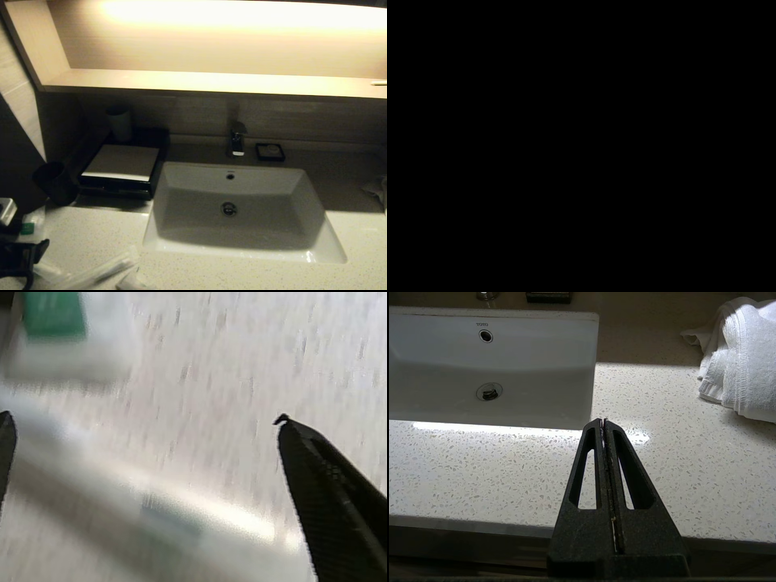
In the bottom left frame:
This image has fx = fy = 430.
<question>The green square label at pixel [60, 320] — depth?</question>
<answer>0.182 m.</answer>
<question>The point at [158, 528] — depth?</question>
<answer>0.196 m.</answer>
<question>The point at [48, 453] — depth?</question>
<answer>0.191 m.</answer>
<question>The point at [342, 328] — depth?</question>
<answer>0.208 m.</answer>
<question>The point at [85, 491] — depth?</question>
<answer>0.201 m.</answer>
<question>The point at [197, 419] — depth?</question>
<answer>0.205 m.</answer>
